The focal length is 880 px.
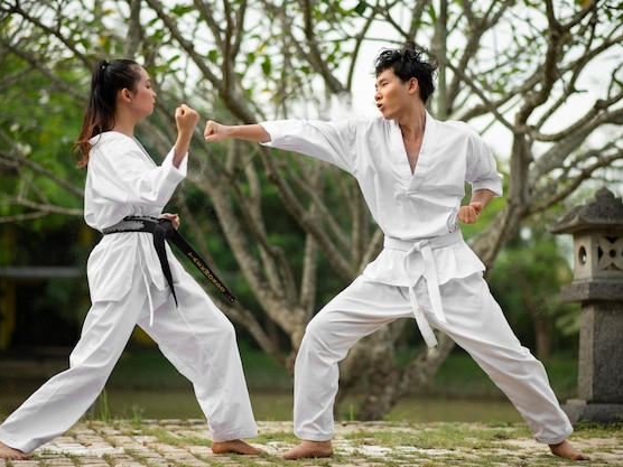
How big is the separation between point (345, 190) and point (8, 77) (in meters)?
3.35

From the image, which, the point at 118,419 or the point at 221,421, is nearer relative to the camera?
the point at 221,421

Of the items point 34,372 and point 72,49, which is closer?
point 72,49

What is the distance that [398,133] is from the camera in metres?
3.92

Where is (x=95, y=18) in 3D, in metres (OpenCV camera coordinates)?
(-1.75, -1.74, 7.15)

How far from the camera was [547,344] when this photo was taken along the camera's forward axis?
21.8m

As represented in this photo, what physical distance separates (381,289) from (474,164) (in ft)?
2.37

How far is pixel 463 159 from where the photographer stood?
390cm

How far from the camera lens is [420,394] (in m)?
17.3

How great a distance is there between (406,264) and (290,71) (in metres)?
4.26

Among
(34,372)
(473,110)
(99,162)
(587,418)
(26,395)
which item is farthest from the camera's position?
(34,372)

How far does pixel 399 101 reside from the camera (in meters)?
3.90

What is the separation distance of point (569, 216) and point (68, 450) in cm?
349

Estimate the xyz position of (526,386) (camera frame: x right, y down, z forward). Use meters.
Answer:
(0.91, 0.65, 3.73)

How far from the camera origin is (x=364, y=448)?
13.7 feet

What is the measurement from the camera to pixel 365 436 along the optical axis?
4.75m

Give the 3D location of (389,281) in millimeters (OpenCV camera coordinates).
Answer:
(335, 208, 3800)

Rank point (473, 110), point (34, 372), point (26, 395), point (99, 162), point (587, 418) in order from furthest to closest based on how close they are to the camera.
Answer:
point (34, 372)
point (26, 395)
point (473, 110)
point (587, 418)
point (99, 162)

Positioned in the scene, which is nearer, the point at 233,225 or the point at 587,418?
the point at 587,418

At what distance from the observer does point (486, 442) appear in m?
4.50

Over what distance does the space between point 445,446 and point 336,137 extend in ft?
5.28

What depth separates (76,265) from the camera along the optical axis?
23227 millimetres

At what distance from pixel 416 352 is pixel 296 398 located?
18005 millimetres
